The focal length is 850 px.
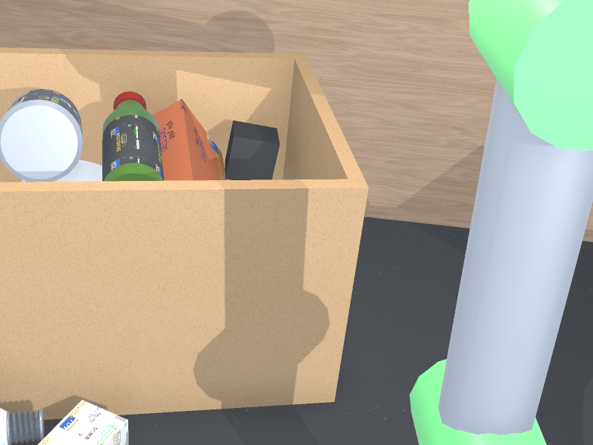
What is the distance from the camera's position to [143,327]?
668 mm

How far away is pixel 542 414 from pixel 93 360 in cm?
39.7

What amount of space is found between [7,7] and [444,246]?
0.710 meters

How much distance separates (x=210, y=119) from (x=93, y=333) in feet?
0.912

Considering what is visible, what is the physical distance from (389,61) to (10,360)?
743mm

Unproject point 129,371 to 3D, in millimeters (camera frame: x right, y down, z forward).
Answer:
(-136, 121, 690)

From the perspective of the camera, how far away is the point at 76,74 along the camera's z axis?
0.803 metres

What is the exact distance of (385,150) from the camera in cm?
129.6

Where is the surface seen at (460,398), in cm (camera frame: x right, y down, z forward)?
(8.1, 8.7, 41.9)

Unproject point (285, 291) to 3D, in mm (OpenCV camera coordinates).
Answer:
(-9, 55, 673)

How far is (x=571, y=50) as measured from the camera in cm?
29.9

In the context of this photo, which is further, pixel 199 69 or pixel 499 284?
pixel 199 69

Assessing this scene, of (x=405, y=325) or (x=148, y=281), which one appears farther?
(x=405, y=325)

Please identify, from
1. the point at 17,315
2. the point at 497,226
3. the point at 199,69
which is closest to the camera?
the point at 497,226

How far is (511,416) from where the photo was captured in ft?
1.356

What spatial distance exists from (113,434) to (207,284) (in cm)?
13.5

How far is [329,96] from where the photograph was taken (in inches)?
49.40

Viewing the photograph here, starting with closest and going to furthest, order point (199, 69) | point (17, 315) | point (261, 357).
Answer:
point (17, 315)
point (261, 357)
point (199, 69)

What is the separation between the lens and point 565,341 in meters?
0.852

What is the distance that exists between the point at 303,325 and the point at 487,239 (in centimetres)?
34.3

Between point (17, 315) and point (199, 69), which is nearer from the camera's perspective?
point (17, 315)

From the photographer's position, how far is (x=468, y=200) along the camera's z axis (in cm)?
133.5

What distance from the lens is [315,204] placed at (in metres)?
0.632
